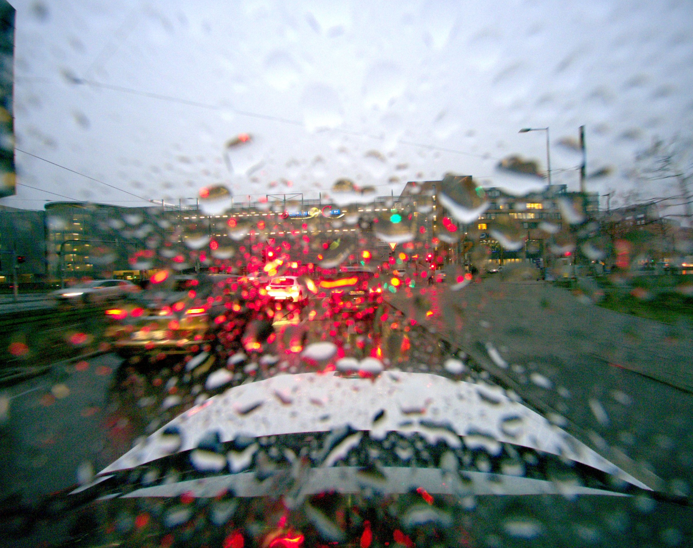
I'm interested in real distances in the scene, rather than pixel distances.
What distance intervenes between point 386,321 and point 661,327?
606 centimetres

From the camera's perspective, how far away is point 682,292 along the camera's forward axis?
10.2 metres

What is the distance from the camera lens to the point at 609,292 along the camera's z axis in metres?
11.5

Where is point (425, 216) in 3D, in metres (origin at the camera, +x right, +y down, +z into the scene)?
(5.92, -4.46, 20.77)

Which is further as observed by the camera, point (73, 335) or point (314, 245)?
point (314, 245)

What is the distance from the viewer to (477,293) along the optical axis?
542 inches

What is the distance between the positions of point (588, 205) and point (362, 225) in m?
14.2

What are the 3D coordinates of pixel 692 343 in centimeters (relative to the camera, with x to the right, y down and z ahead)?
(583, 119, 443)

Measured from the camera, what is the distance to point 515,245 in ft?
131

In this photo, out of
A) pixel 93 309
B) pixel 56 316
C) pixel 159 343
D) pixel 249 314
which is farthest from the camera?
pixel 93 309

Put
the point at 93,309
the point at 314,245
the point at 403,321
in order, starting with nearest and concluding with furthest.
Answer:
the point at 403,321 → the point at 93,309 → the point at 314,245

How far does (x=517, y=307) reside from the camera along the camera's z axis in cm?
895

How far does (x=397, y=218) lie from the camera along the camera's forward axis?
21290 mm

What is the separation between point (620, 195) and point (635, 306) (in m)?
4.06

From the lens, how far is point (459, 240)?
38.3m

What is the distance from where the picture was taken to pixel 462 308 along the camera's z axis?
9545 mm

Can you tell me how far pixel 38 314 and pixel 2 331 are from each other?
5.15 m

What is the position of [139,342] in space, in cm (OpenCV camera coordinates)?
(-344, 113, 422)

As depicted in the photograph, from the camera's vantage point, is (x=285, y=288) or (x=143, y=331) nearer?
(x=143, y=331)

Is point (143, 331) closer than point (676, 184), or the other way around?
point (143, 331)

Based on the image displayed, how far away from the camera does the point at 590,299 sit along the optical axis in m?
9.77

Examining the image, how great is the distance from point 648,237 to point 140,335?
131ft

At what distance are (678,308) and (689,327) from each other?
3496mm
